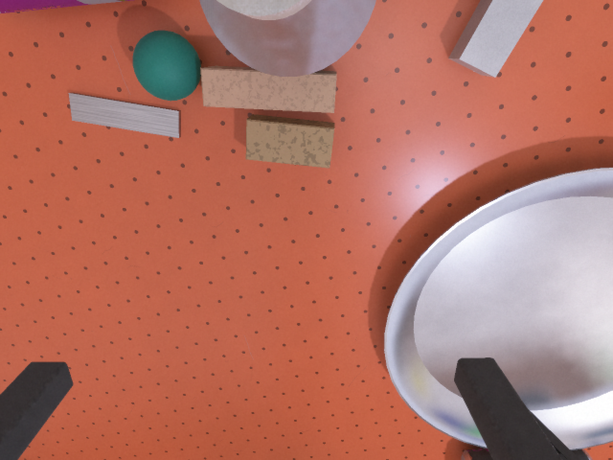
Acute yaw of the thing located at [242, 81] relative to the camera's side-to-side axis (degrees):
2°
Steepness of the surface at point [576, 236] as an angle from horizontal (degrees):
0°
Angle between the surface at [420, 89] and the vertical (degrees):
90°
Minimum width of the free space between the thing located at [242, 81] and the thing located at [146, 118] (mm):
28 mm
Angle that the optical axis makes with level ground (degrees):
64°
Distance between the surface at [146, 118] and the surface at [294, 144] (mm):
108 mm
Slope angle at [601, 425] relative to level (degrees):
44°
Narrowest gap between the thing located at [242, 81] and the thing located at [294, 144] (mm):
8 mm
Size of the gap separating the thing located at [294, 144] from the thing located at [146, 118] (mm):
51 mm
